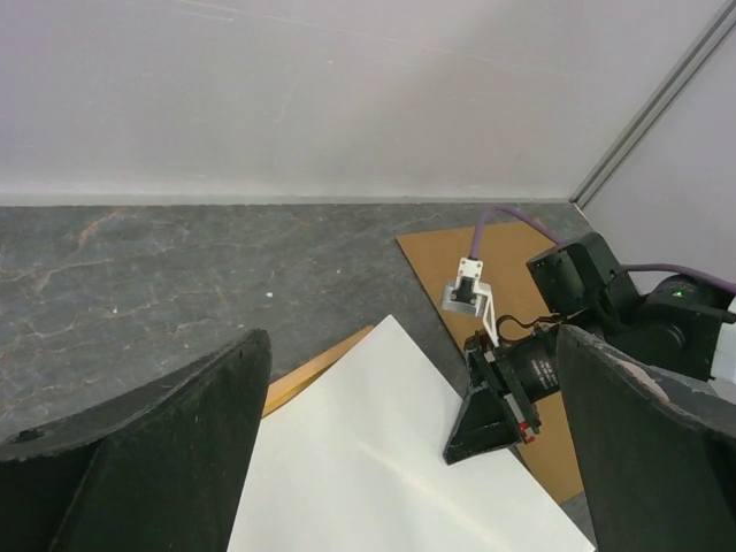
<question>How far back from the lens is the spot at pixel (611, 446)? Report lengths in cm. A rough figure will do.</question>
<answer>10 cm</answer>
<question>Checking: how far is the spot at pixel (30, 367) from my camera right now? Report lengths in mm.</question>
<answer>474 mm</answer>
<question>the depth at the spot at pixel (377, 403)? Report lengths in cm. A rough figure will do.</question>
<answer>55 cm</answer>
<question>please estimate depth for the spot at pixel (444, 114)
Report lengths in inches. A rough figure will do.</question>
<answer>28 in</answer>
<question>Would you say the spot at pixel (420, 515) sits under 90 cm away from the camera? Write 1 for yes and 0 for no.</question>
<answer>1</answer>
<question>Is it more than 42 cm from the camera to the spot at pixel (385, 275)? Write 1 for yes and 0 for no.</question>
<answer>1</answer>
